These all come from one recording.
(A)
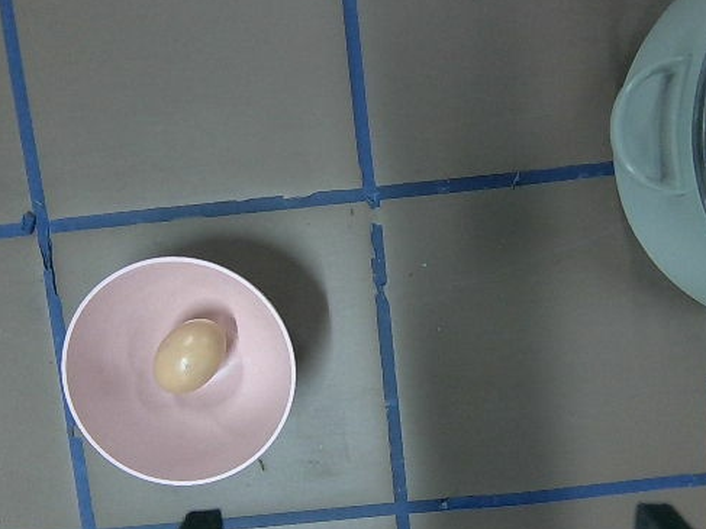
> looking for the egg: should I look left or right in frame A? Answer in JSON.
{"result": "left"}
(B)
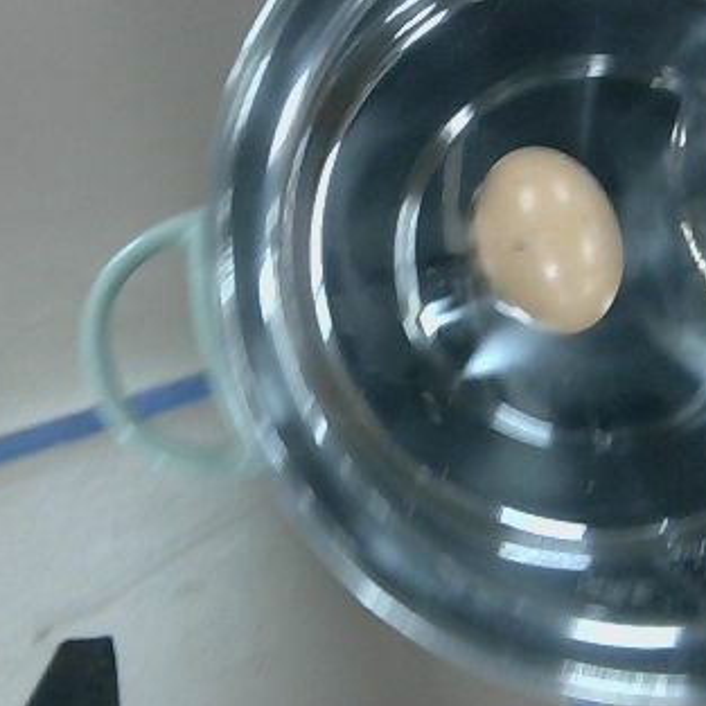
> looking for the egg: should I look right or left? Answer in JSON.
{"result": "right"}
